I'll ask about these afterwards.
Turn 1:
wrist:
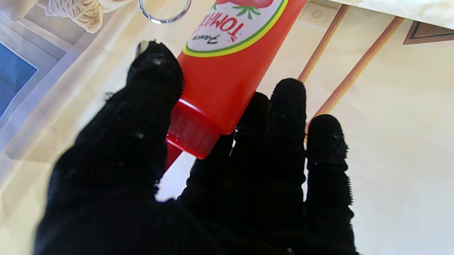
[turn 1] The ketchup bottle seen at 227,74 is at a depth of 105 mm.
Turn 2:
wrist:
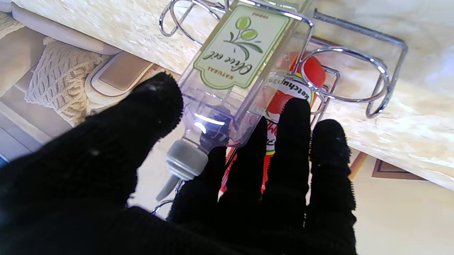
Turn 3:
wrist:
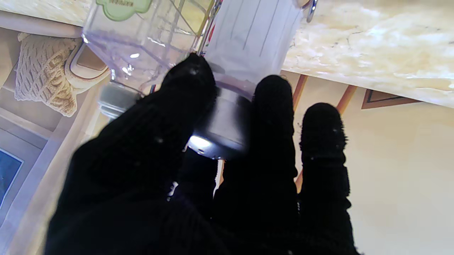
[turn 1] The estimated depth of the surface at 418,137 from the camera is 213 mm.
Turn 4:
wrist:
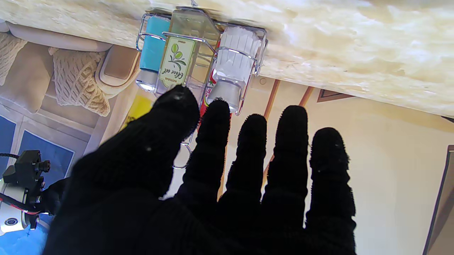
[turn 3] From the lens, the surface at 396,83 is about 223 mm away.
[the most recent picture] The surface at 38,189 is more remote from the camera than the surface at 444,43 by 143 mm.
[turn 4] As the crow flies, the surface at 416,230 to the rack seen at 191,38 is 447 mm.
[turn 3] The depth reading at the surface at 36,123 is 382 mm.
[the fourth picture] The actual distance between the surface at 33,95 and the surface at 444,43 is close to 832 mm.
